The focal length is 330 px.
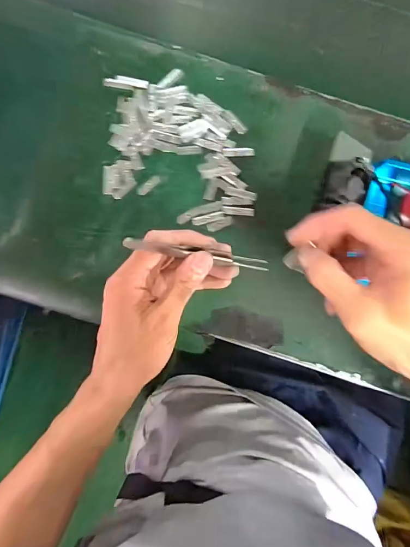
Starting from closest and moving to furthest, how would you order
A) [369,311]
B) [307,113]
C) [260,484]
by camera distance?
[369,311]
[307,113]
[260,484]

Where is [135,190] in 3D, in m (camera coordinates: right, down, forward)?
(-0.072, -0.092, 0.340)

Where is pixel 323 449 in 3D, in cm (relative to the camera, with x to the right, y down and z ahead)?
(15.0, 21.1, 43.8)

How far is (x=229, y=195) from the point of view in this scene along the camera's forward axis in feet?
1.099

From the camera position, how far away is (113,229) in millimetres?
344

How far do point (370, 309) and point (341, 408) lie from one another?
0.354 m

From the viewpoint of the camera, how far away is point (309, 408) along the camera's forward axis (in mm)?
495

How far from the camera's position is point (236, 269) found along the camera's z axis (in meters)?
0.274

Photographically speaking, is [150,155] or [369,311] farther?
[150,155]

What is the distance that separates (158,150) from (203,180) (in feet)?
0.188

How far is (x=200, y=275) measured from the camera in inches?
10.01

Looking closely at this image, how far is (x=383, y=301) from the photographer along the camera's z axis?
19.2 centimetres

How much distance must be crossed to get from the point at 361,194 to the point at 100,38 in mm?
322

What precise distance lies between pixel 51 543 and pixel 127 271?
0.230m

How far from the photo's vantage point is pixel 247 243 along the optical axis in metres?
0.337

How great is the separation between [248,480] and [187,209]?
29.2cm

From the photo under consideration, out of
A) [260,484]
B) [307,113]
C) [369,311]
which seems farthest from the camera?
[260,484]

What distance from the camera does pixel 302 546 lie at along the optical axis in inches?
12.79

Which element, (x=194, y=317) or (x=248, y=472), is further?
(x=248, y=472)

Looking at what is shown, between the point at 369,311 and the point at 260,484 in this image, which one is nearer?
the point at 369,311

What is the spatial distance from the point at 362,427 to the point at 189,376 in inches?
9.97

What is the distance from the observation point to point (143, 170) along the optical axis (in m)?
0.338

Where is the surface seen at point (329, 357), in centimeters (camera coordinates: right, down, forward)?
(12.9, 8.0, 34.3)
